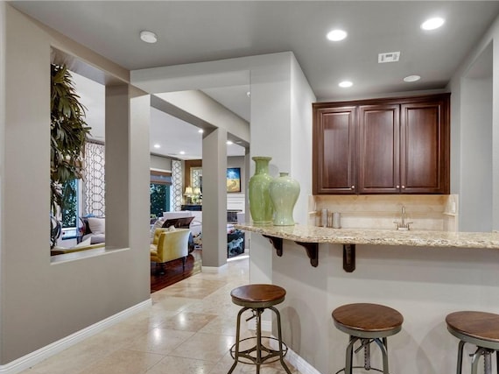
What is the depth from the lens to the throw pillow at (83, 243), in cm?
578.1
